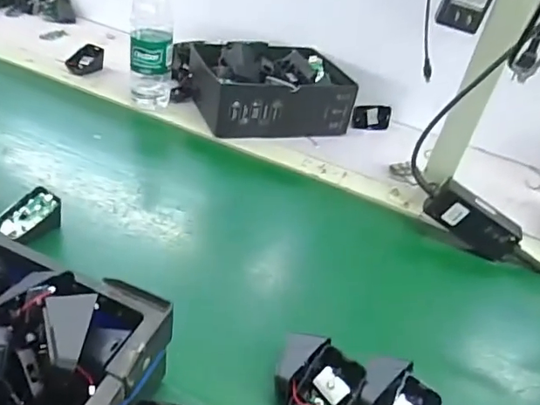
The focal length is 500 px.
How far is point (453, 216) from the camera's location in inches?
25.75

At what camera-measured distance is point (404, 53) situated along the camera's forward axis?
1.021 meters

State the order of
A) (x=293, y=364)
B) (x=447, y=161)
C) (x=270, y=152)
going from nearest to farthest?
(x=293, y=364), (x=447, y=161), (x=270, y=152)

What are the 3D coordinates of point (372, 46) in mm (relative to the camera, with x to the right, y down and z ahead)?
(214, -325, 1063)

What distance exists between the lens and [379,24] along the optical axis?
3.418 feet

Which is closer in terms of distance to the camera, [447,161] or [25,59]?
[447,161]

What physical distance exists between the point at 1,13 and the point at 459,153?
3.326ft

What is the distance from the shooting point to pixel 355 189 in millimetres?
738

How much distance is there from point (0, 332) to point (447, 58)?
84.8cm

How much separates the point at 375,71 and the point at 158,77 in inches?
18.60

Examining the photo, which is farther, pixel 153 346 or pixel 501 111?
pixel 501 111

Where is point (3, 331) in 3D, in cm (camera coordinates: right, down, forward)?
(-19.1, 9.2, 35.1)

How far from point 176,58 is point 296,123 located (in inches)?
10.87

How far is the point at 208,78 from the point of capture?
31.39 inches

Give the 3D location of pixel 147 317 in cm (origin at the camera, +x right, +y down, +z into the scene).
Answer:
(-9.4, 8.9, 38.3)

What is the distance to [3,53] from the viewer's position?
2.986 feet

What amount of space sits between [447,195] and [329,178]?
0.175 metres

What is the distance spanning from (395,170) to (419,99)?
0.255 metres

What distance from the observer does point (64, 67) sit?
904 mm

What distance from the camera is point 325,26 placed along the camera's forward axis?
43.45 inches

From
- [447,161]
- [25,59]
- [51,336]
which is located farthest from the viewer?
[25,59]

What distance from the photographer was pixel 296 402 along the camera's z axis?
43.5 cm

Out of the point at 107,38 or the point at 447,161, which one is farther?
the point at 107,38
